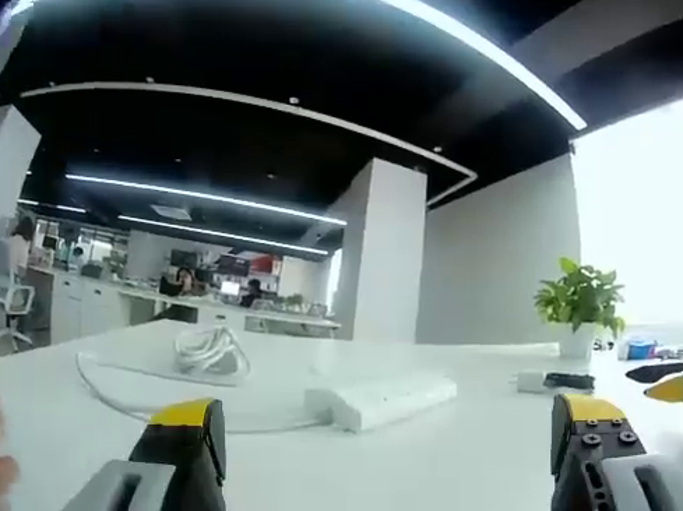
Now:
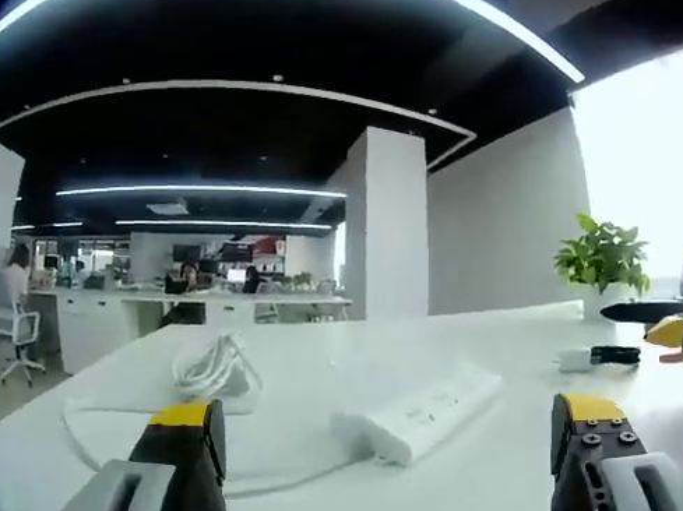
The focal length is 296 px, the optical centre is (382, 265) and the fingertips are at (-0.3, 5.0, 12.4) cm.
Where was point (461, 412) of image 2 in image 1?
[413, 402]
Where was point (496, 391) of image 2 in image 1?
[450, 394]
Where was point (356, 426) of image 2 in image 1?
[324, 400]
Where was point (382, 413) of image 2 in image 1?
[344, 390]
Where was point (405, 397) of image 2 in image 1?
[368, 384]
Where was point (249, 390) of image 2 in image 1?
[237, 370]
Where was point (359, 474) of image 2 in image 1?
[319, 432]
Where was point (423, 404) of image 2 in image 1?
[381, 390]
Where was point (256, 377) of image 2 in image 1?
[246, 362]
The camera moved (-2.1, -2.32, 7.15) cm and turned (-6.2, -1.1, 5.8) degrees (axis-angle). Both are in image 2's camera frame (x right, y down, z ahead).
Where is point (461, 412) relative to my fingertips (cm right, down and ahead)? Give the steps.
In image 1: (413, 402)
Lens distortion: too large to triangulate
Depth: about 24.1 cm
Right of the camera: about 7.2 cm
Down from the camera: about 13.5 cm
Offset = (right, down, depth) - fingertips = (7.2, 13.5, 24.1) - (-0.3, 5.0, 12.4) = (7.5, 8.5, 11.7) cm
Would the fingertips close on that exact spot? no
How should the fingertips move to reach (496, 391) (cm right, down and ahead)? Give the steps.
In image 1: (450, 394)
Lens distortion: too large to triangulate
Depth: about 30.7 cm
Right of the camera: about 13.4 cm
Down from the camera: about 14.8 cm
Offset = (right, down, depth) - fingertips = (13.4, 14.8, 30.7) - (-0.3, 5.0, 12.4) = (13.7, 9.8, 18.3) cm
Would the fingertips close on that exact spot? no
